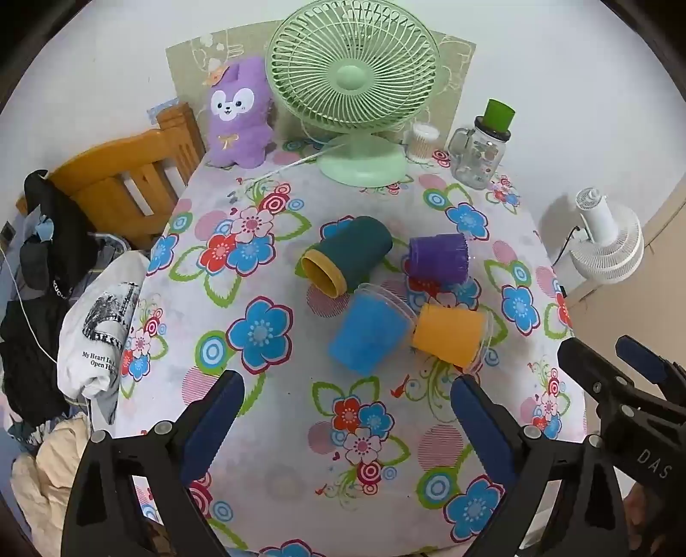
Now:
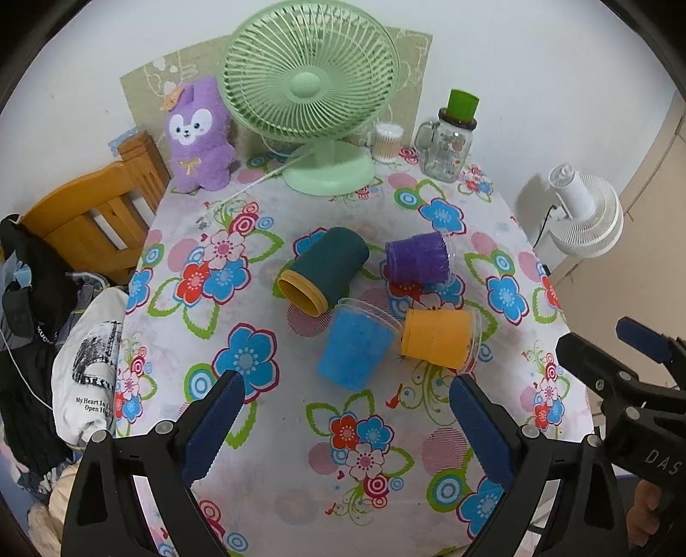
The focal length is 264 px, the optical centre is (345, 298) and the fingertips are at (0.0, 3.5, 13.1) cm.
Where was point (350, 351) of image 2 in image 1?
[363, 337]
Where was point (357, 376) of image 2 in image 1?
[366, 362]
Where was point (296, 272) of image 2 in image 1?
[321, 252]
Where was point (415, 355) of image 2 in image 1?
[425, 348]
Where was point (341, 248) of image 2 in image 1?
[366, 236]
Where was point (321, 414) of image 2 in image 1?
[327, 394]
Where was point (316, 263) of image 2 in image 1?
[341, 247]
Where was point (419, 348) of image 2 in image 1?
[430, 342]
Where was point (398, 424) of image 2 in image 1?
[400, 414]
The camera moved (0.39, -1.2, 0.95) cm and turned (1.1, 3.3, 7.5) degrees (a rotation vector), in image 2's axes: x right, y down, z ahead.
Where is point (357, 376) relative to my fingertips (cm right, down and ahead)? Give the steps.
In image 1: (366, 362)
Lens distortion: too large to triangulate
Depth ≈ 24.8 cm
Right of the camera ≈ 1.2 cm
Down from the camera ≈ 7.6 cm
From the fingertips = (right, down, depth) - fingertips = (1.2, 7.6, 24.8) - (0.0, 3.5, 13.1) = (1.2, 4.1, 11.7) cm
Between the fingers? no
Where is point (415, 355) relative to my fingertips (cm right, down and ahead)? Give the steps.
In image 1: (425, 348)
Lens distortion: too large to triangulate
Depth ≈ 27.3 cm
Right of the camera ≈ 7.5 cm
Down from the camera ≈ 6.1 cm
From the fingertips = (right, down, depth) - fingertips = (7.5, 6.1, 27.3) - (0.0, 3.5, 13.1) = (7.5, 2.6, 14.2) cm
Between the fingers? no
